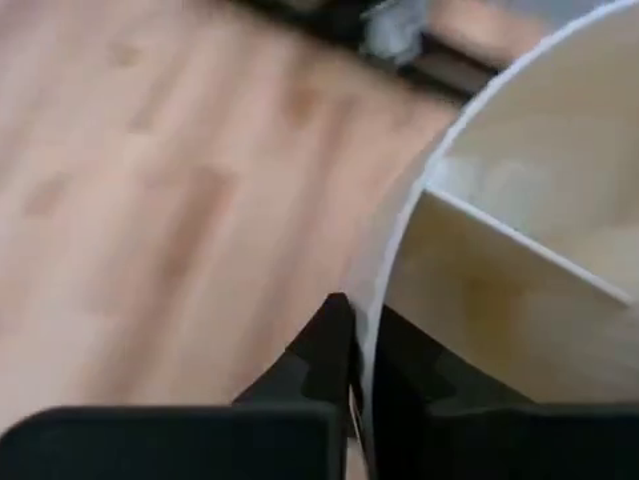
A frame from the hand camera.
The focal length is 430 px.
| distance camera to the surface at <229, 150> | 0.418 m |
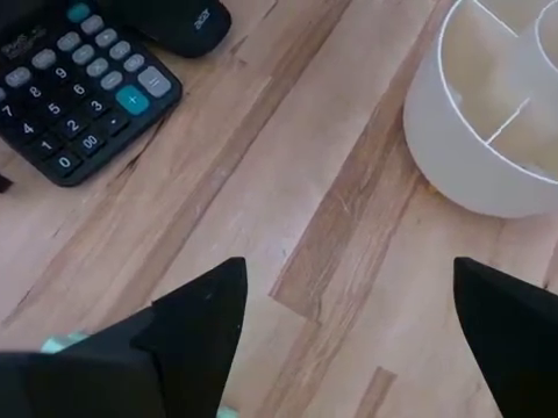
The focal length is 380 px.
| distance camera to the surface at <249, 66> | 0.320 m |
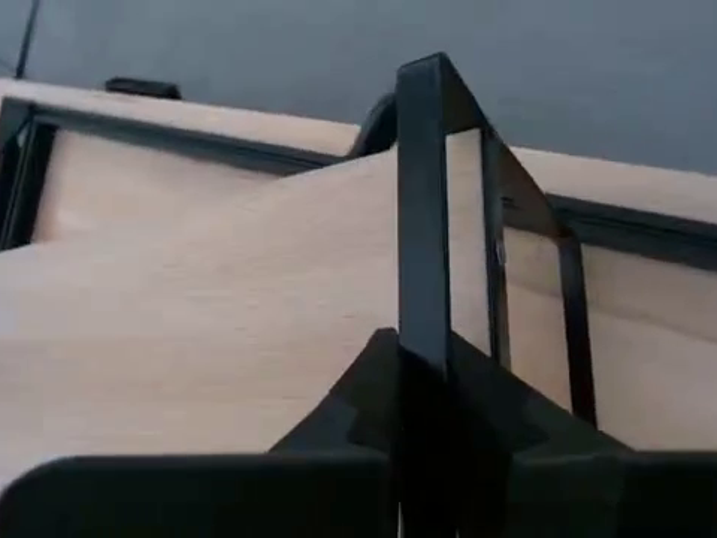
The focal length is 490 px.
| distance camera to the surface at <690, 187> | 0.241 m |
